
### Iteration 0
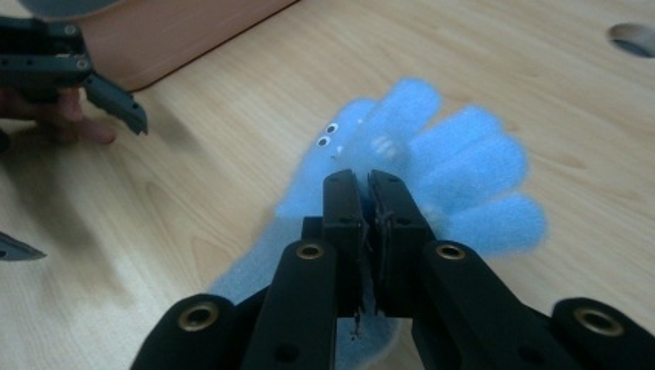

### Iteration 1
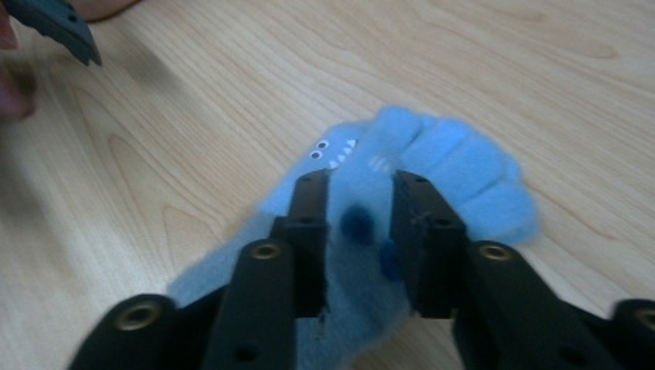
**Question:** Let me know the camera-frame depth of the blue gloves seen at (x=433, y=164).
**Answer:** 12.7 cm

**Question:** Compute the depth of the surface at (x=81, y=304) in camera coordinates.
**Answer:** 14.1 cm

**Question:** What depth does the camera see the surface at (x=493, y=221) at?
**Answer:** 11.0 cm

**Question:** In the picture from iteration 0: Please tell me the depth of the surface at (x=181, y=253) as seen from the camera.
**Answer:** 20.6 cm

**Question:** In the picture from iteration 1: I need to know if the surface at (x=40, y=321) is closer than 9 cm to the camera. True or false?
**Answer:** False

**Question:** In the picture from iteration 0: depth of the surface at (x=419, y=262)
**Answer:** 7.4 cm

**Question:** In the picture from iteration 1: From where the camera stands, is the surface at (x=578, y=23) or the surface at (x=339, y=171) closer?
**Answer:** The surface at (x=339, y=171)

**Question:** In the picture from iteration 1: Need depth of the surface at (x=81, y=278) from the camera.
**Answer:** 14.6 cm

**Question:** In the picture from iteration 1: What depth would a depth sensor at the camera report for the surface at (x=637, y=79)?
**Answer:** 16.6 cm

